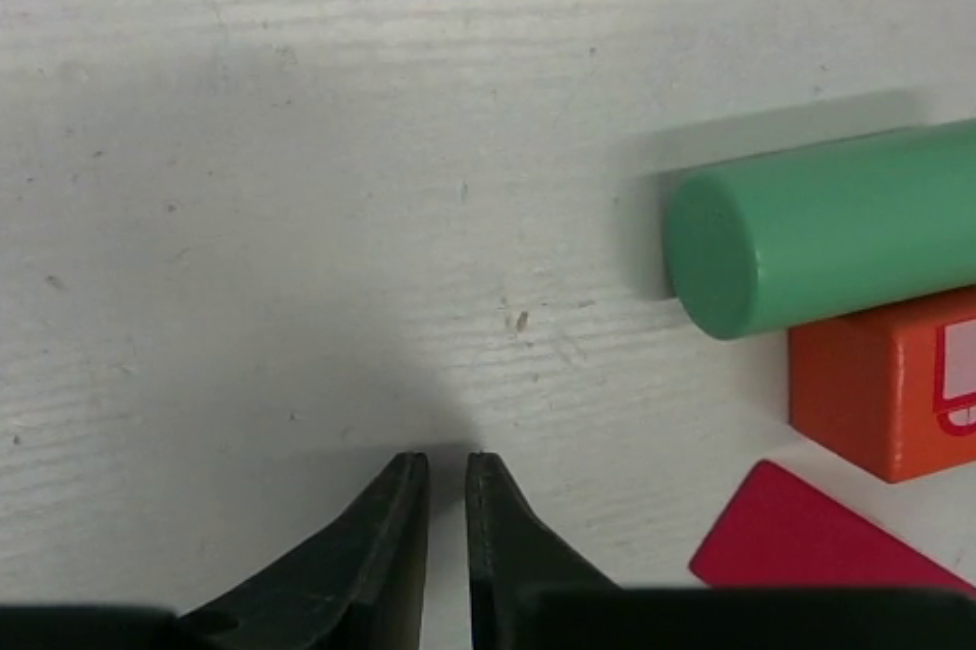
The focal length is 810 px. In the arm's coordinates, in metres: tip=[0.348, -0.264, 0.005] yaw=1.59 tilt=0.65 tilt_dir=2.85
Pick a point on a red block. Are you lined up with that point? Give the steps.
Red block: at (783, 534)
Going straight down, the gripper lands at: (430, 488)
Error right in the picture ~ 0.085 m
Error up in the picture ~ -0.021 m
Picture right, in the arm's axes = (cos(yaw), sin(yaw)) = (cos(1.59), sin(1.59)) = (-0.019, 1.000)
Picture up, in the arm's axes = (-sin(yaw), cos(yaw)) = (-1.000, -0.019)
Move = error right * picture right + error up * picture up = 0.085 * (-0.019, 1.000) + (-0.021) * (-1.000, -0.019) = (0.019, 0.085) m
New position = tip + move = (0.348, -0.264) + (0.019, 0.085) = (0.367, -0.179) m
Length of the move = sqrt(0.019**2 + 0.085**2) = 0.087 m
Lined up (within 0.02 m)? 0.087 >= 0.02, so no
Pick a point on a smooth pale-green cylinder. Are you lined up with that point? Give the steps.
Smooth pale-green cylinder: at (810, 233)
Going straight down, the gripper lands at: (430, 488)
Error right in the picture ~ 0.056 m
Error up in the picture ~ 0.051 m
Picture right, in the arm's axes = (cos(yaw), sin(yaw)) = (cos(1.59), sin(1.59)) = (-0.019, 1.000)
Picture up, in the arm's axes = (-sin(yaw), cos(yaw)) = (-1.000, -0.019)
Move = error right * picture right + error up * picture up = 0.056 * (-0.019, 1.000) + 0.051 * (-1.000, -0.019) = (-0.052, 0.055) m
New position = tip + move = (0.348, -0.264) + (-0.052, 0.055) = (0.296, -0.209) m
Length of the move = sqrt((-0.052)**2 + 0.055**2) = 0.076 m
Lined up (within 0.02 m)? 0.076 >= 0.02, so no
